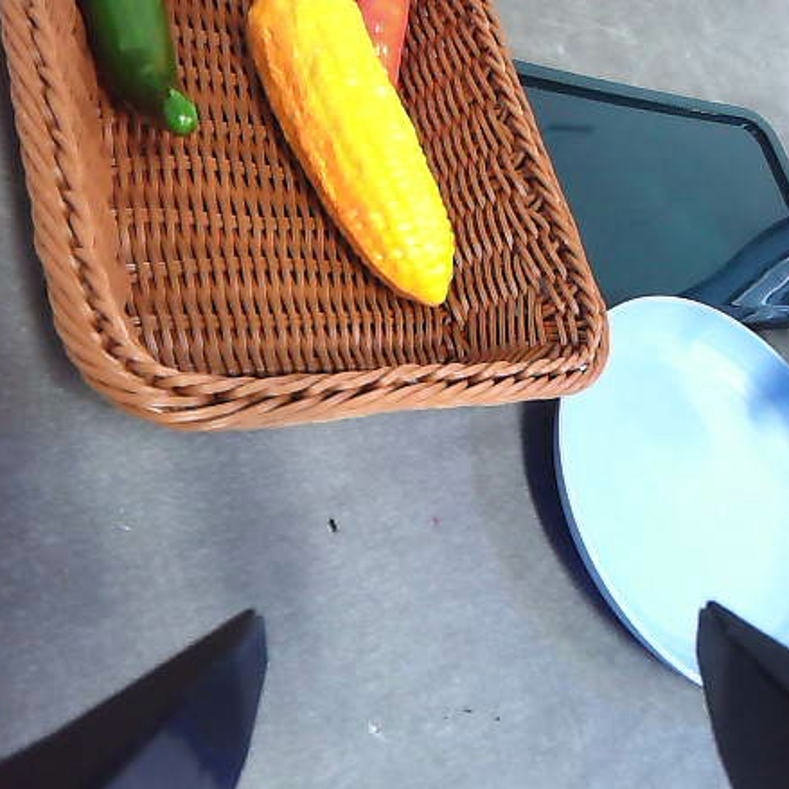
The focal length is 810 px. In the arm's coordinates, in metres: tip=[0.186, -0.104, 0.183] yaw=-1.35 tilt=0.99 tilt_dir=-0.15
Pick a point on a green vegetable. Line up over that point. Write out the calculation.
Green vegetable: pixel (137, 54)
Going straight down, the gripper lands at: (221, 777)
Error right in the image ≈ -0.080 m
Error up in the image ≈ 0.225 m
Image right, in the arm's axes = (cos(yaw), sin(yaw)) = (cos(-1.35), sin(-1.35)) = (0.219, -0.976)
Image up, in the arm's axes = (-sin(yaw), cos(yaw)) = (0.976, 0.219)
Move = error right · image right + error up · image up = -0.080 · (0.219, -0.976) + 0.225 · (0.976, 0.219) = (0.202, 0.127) m
New position = tip + move = (0.186, -0.104) + (0.202, 0.127) = (0.388, 0.023) m
Length of the move = √(0.202² + 0.127²) = 0.239 m
Lined up before the move (within 0.02 m)? 0.239 ≥ 0.02, so no
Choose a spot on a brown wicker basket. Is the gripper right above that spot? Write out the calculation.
Brown wicker basket: pixel (78, 272)
Going straight down, the gripper lands at: (221, 777)
Error right in the image ≈ -0.074 m
Error up in the image ≈ 0.112 m
Image right, in the arm's axes = (cos(yaw), sin(yaw)) = (cos(-1.35), sin(-1.35)) = (0.219, -0.976)
Image up, in the arm's axes = (-sin(yaw), cos(yaw)) = (0.976, 0.219)
Move = error right · image right + error up · image up = -0.074 · (0.219, -0.976) + 0.112 · (0.976, 0.219) = (0.093, 0.097) m
New position = tip + move = (0.186, -0.104) + (0.093, 0.097) = (0.279, -0.007) m
Length of the move = √(0.093² + 0.097²) = 0.134 m
Lined up (within 0.02 m)? 0.134 ≥ 0.02, so no
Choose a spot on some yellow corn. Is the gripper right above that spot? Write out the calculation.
Yellow corn: pixel (354, 144)
Going straight down, the gripper lands at: (221, 777)
Error right in the image ≈ -0.002 m
Error up in the image ≈ 0.212 m
Image right, in the arm's axes = (cos(yaw), sin(yaw)) = (cos(-1.35), sin(-1.35)) = (0.219, -0.976)
Image up, in the arm's axes = (-sin(yaw), cos(yaw)) = (0.976, 0.219)
Move = error right · image right + error up · image up = -0.002 · (0.219, -0.976) + 0.212 · (0.976, 0.219) = (0.206, 0.048) m
New position = tip + move = (0.186, -0.104) + (0.206, 0.048) = (0.392, -0.056) m
Length of the move = √(0.206² + 0.048²) = 0.212 m
Lined up (within 0.02 m)? 0.212 ≥ 0.02, so no
